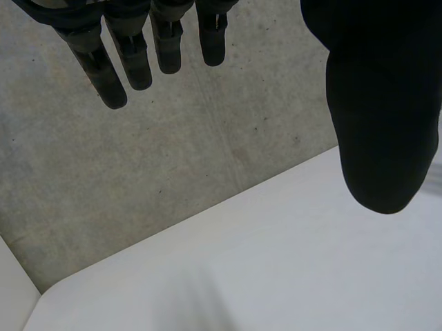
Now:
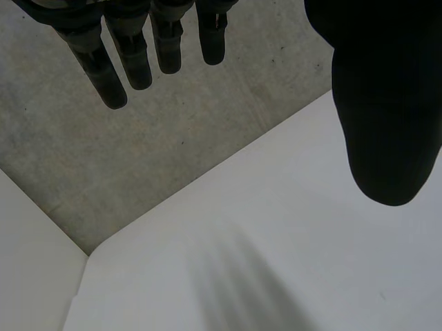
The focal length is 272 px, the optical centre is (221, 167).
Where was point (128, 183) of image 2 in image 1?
[99, 223]
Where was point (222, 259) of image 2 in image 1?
[174, 322]
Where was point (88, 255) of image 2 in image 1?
[41, 293]
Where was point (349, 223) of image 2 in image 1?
[295, 304]
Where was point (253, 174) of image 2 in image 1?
[220, 235]
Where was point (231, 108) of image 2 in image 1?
[211, 166]
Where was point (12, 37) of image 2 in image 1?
[18, 75]
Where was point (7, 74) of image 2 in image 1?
[4, 106]
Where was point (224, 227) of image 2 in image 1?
[182, 287]
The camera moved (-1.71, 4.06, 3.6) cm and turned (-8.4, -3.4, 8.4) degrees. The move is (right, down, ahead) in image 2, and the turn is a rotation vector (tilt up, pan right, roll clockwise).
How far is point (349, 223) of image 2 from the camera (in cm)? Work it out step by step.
Match in image 1: (295, 304)
Lens distortion: small
Without the rotation = (295, 304) rotated by (8.4, 3.4, -8.4) degrees = (324, 247)
Disparity in x = 324 - 349 = -25 px
Pixels from centre = 324 - 221 = 103 px
Depth = (focal length * move right - pixels from centre * move ahead) / disparity = (272 * (-1.71) - 103 * 3.6) / (-25) = (-465.12 - 370.8) / (-25) = -835.92 / (-25) = 33.4 cm
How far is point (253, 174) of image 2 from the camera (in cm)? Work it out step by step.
Match in image 1: (220, 235)
Lens distortion: small
Without the rotation = (220, 235) rotated by (8.4, 3.4, -8.4) degrees = (243, 192)
Disparity in y = 192 - 174 = 18 px
Pixels from centre = 192 - 167 = 25 px
Depth = (focal length * move down - pixels from centre * move ahead) / disparity = (272 * 4.06 - 25 * 3.6) / 18 = (1104.32 - 90) / 18 = 1014.32 / 18 = 56.4 cm
